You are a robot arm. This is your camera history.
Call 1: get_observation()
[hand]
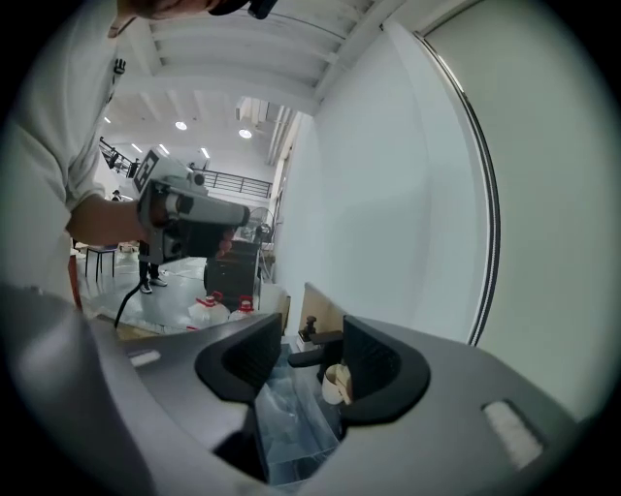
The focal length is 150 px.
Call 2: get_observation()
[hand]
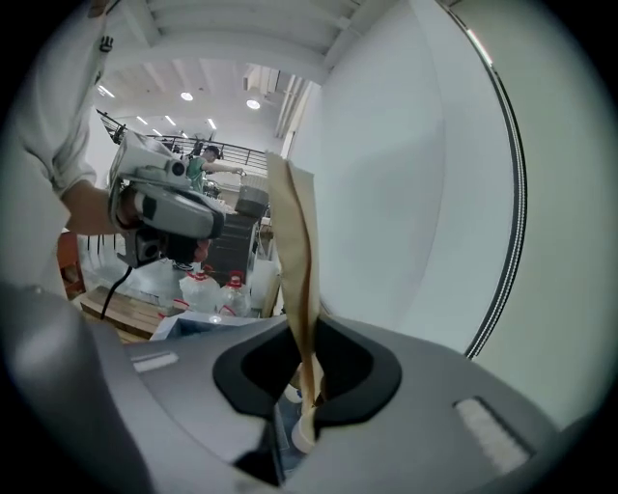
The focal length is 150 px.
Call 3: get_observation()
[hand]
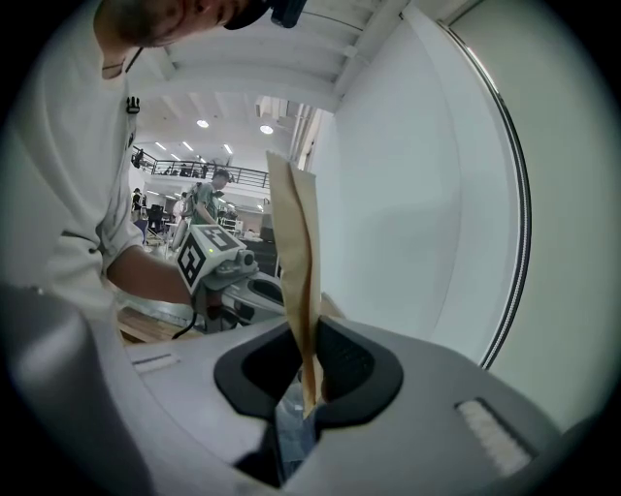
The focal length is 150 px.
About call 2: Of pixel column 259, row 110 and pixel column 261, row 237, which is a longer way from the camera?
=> pixel column 259, row 110
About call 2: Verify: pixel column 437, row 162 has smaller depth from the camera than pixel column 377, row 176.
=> yes
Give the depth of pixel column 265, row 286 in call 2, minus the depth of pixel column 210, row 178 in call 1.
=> -453.3 cm
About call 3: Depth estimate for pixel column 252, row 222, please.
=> 718.2 cm
